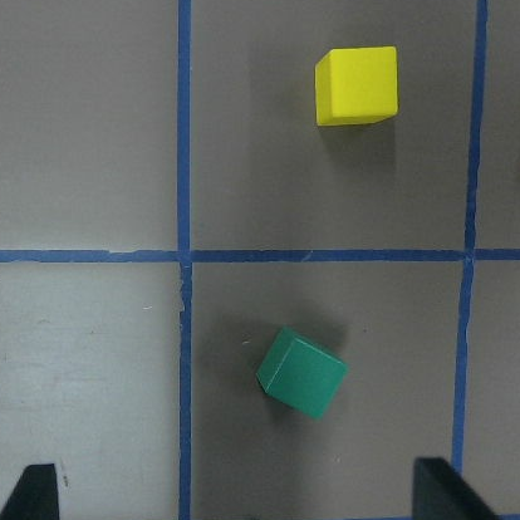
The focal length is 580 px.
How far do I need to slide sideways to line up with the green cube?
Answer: right: 3.0 in
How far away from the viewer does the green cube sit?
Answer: 17.7 in
